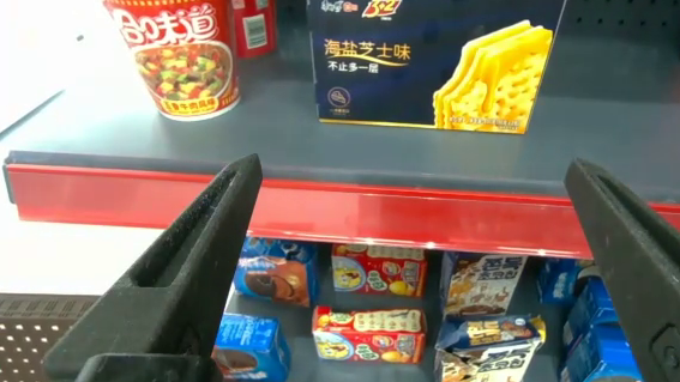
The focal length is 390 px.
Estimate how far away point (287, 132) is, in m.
0.28
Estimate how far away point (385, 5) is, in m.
0.23
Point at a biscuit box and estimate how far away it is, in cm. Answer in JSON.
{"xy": [432, 38], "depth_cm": 24.4}
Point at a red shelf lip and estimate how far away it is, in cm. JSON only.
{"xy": [506, 223], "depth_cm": 23.7}
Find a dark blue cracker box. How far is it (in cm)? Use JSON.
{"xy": [251, 353], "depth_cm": 47.9}
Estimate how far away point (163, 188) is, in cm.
25.3
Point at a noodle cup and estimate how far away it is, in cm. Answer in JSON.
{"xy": [168, 6], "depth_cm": 23.6}
